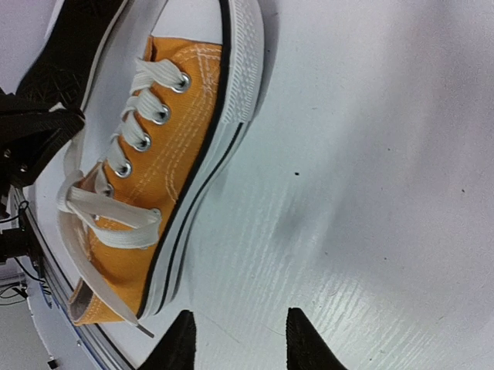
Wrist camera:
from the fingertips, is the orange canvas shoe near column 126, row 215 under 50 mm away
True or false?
False.
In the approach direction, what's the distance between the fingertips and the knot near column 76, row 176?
In the gripper's forward direction, the gap from the tips to the knot near column 76, row 176 measures 0.055 m.
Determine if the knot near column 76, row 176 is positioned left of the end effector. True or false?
True.
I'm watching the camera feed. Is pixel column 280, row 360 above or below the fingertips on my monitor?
In the camera image, pixel column 280, row 360 is below the fingertips.
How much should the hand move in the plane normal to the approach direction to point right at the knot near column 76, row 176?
To line the gripper up with the knot near column 76, row 176 in its own frame, it should move 0.093 m left and 0.035 m up.
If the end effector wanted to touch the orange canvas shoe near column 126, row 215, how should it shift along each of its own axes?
The fingertips will meet the orange canvas shoe near column 126, row 215 after a gripper-frame move of 0.058 m left, 0.022 m up and 0.040 m forward.
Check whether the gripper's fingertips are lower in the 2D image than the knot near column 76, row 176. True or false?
True.
